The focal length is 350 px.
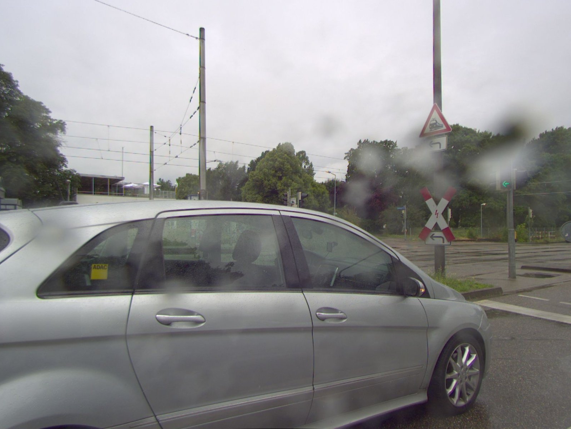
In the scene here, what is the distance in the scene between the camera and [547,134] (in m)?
74.4

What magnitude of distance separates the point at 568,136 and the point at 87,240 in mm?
92916

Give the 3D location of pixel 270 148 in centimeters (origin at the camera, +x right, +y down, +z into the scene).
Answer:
(-287, -1180, 6575)

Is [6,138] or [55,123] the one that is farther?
[55,123]

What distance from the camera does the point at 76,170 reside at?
43.3m

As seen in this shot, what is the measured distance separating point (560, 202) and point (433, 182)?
89.4ft

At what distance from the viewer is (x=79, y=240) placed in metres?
1.61

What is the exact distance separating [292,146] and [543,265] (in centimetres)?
5705

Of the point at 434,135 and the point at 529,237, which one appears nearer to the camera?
the point at 434,135

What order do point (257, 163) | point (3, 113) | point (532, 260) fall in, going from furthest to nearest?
point (257, 163) → point (3, 113) → point (532, 260)

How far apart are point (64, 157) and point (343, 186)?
39.1 m

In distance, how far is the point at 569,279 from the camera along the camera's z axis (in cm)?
888

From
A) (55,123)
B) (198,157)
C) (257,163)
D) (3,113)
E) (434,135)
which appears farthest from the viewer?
(257,163)

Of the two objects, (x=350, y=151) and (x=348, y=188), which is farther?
(x=350, y=151)

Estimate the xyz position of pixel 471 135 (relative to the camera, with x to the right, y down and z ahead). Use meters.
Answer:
(4.25, -1.73, 8.12)

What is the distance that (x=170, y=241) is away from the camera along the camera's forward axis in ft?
6.28

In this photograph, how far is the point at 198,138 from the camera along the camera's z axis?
55.0ft

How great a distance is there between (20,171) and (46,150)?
3.90 m

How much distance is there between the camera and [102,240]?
1.70 meters

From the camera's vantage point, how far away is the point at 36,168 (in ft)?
126

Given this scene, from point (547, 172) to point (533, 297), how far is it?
67302 mm

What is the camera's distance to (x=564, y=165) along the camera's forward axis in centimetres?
7073

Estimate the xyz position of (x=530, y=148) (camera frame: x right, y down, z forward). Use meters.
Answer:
(47.00, -12.06, 68.32)
